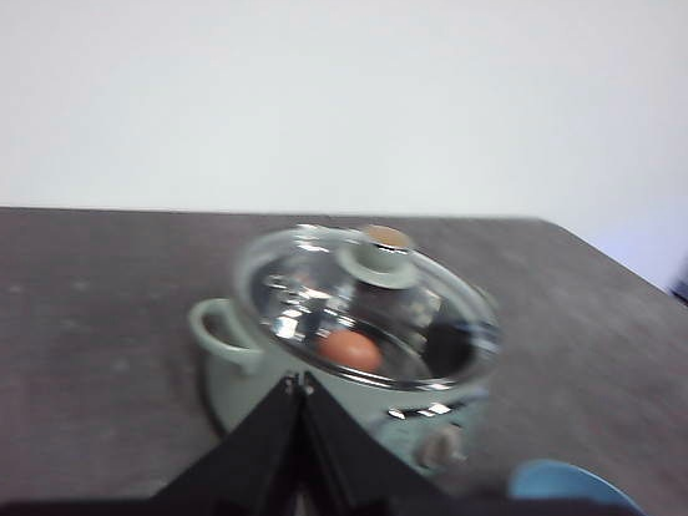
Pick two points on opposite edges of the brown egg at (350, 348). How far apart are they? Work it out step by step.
Physical size ≈ 5.9 cm
Endpoints: (319, 340), (381, 357)
Apparent size = √((381 - 319)² + (357 - 340)²) = 64 px
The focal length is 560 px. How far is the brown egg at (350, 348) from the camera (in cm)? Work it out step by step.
Distance from the camera = focal length · physical size / apparent size = 560 · 5.9 / 64 = 51.6 cm
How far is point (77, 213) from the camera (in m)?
0.797
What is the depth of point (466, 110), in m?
0.983
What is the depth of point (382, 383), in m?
0.394
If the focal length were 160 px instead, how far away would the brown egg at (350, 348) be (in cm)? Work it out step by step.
Distance from the camera = focal length · physical size / apparent size = 160 · 5.9 / 64 = 14.8 cm
